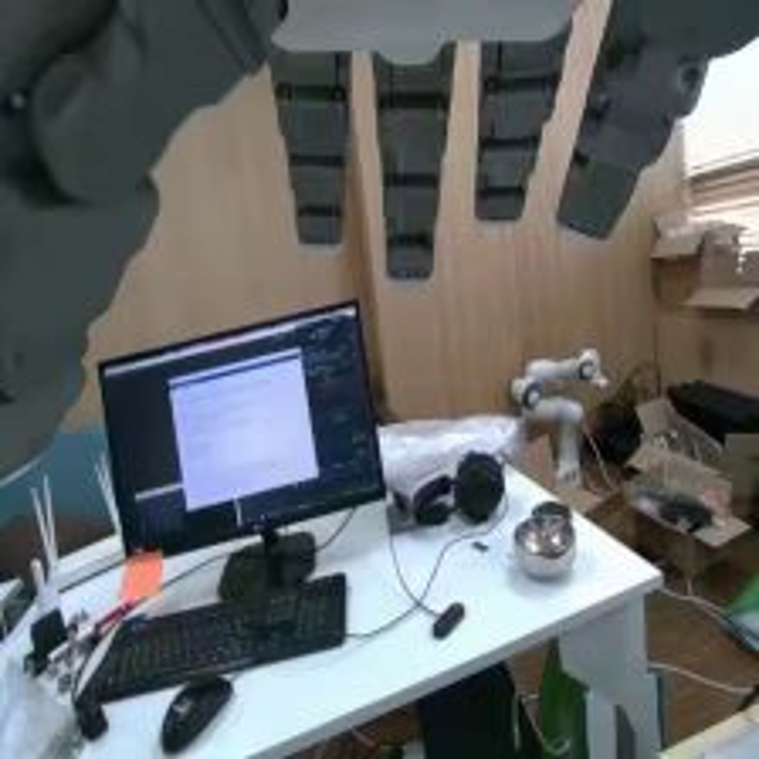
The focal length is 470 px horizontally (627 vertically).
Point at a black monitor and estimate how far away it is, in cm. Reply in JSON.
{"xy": [262, 428], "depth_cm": 97.3}
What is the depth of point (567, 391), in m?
3.008
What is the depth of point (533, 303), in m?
2.865
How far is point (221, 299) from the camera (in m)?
2.562
